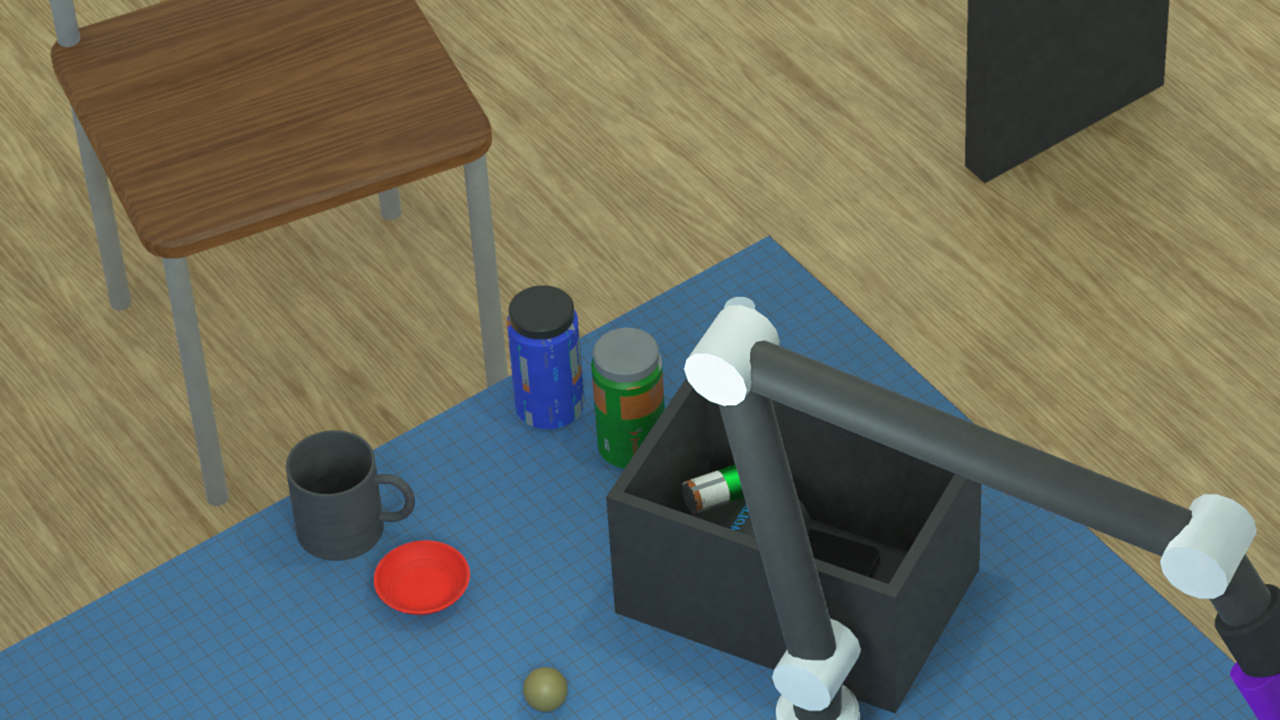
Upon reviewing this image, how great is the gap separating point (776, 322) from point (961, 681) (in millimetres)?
515

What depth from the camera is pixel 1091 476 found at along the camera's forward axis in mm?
3385

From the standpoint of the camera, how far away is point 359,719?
3852 millimetres

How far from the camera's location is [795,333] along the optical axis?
4182mm

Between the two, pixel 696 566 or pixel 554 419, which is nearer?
pixel 696 566

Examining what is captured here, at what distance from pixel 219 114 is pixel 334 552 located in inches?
38.91

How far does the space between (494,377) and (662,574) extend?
1.240 m

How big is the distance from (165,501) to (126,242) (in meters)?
0.473

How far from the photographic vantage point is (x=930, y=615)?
12.581ft

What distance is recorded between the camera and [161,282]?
5.283 metres

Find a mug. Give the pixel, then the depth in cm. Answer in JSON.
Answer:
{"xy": [339, 495], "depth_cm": 392.5}

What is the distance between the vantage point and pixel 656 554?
3.832m

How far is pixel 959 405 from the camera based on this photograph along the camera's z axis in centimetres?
506.5

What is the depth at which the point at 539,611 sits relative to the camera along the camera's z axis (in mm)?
3936

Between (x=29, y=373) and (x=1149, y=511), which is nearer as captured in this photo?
(x=1149, y=511)

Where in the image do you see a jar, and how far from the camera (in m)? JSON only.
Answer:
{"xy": [545, 357], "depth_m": 4.020}

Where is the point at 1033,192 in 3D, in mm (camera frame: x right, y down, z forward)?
(521, -222, 5325)

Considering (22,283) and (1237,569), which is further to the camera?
(22,283)

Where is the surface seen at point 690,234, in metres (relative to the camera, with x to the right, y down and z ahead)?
(0.067, -0.165, 5.300)
